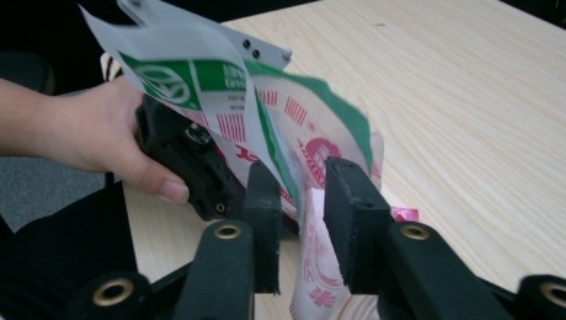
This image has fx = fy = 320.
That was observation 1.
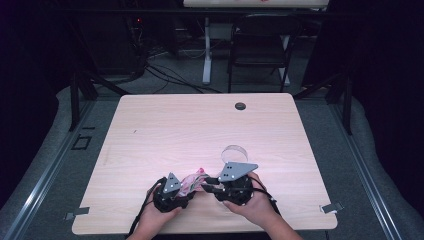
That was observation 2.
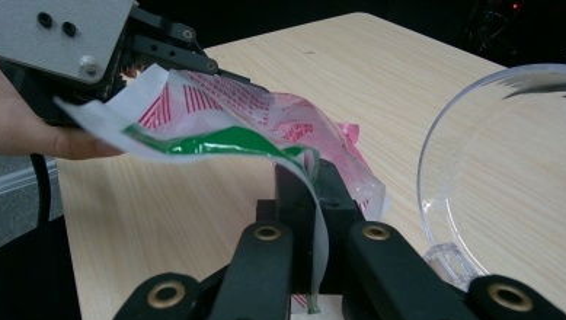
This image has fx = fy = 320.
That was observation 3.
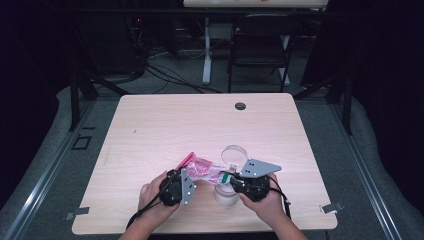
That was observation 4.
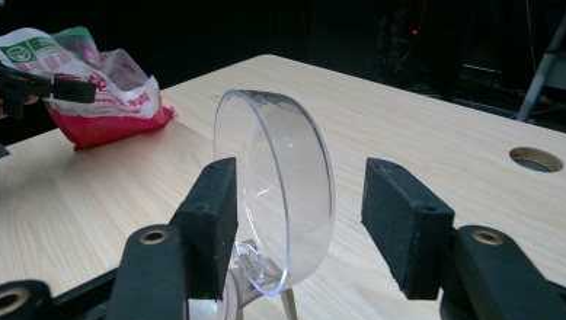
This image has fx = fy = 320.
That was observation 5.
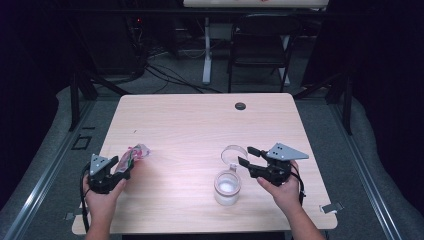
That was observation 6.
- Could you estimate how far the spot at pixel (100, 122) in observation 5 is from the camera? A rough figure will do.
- It's roughly 40 cm from the lens.
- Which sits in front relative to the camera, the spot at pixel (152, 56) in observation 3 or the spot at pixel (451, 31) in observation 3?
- Pretty sure it's the spot at pixel (152, 56) in observation 3.
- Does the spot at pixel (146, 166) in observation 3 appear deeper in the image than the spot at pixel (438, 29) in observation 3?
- Nope
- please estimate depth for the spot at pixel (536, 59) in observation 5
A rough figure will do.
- Around 148 cm.
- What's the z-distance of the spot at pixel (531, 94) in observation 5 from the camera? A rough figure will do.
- 135 cm, roughly.
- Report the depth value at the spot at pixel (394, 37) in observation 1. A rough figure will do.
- Close to 44 cm.
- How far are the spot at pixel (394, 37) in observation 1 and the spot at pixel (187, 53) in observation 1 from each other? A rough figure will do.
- approx 40 cm
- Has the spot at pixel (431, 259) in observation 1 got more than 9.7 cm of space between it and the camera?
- Nope
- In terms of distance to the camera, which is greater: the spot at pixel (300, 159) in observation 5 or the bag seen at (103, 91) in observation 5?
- The bag seen at (103, 91) in observation 5.
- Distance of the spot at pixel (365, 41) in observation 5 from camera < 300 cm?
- Yep
